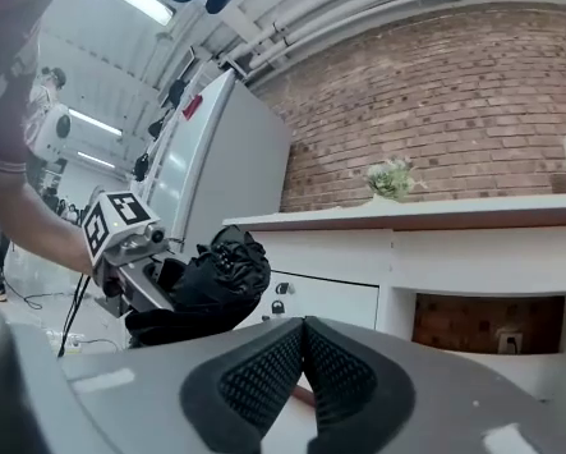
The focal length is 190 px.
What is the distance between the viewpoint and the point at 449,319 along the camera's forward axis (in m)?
0.501

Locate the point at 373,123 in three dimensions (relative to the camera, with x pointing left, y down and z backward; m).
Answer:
(-0.474, -0.559, -0.891)

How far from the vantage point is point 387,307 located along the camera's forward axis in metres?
0.227

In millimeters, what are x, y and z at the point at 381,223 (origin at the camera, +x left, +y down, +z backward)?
(-125, -5, -226)

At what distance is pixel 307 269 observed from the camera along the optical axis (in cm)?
32.3

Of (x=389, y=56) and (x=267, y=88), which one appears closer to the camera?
(x=389, y=56)

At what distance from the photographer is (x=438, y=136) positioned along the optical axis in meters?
0.651

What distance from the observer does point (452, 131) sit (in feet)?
1.997

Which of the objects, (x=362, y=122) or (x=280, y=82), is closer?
(x=362, y=122)

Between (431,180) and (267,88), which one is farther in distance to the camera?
(267,88)

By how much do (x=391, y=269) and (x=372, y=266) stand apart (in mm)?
27

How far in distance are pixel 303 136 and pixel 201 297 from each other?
1.267 m

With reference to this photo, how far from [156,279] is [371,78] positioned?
142.3 cm

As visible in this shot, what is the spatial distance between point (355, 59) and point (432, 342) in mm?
1745

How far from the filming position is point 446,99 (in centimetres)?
63.7

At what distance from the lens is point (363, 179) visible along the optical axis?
0.869 m

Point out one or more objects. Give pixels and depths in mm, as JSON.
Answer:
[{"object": "brick wall", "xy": [473, 109], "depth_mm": 545}]

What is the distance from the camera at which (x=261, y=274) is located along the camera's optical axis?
19.3cm
